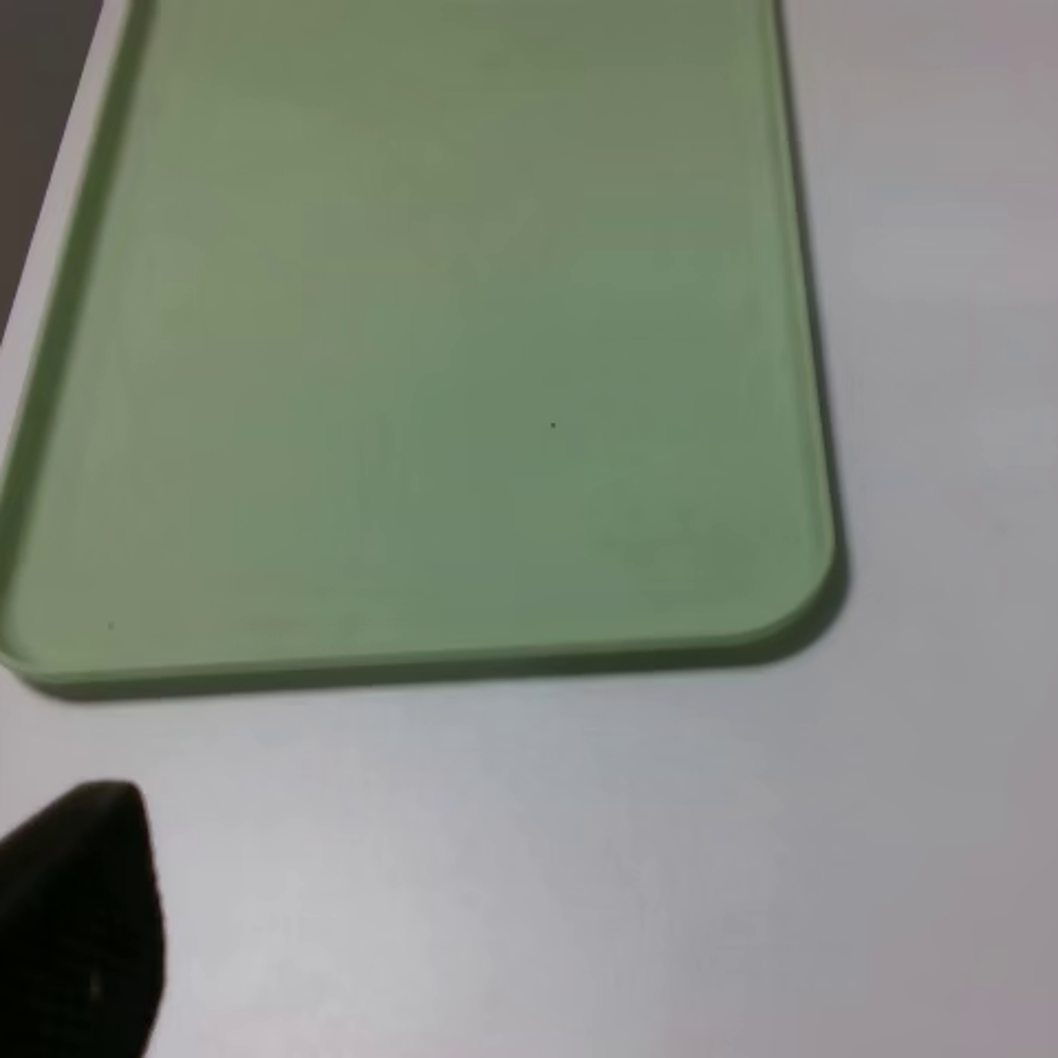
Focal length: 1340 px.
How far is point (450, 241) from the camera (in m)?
0.482
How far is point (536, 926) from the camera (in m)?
0.351
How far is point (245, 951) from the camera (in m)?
0.356
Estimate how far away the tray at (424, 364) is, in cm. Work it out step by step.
True span ≈ 26.4 cm
Opposite edges: (38, 346), (810, 346)
Span in the image = 810 - 38 = 772 px
Distance from the camera = focal length · true span / span in the image = 1340 · 26.4 / 772 = 45.8 cm
